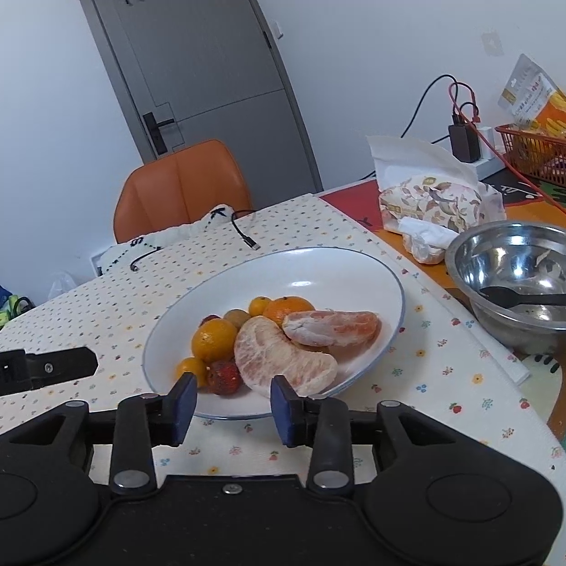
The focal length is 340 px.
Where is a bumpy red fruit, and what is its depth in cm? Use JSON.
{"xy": [223, 374], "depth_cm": 23.1}
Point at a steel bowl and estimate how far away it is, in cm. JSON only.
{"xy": [509, 247], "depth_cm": 21.0}
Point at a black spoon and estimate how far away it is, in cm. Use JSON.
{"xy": [501, 296], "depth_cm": 20.4}
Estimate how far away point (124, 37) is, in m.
1.31
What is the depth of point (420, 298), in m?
0.25
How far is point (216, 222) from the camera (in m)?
0.91
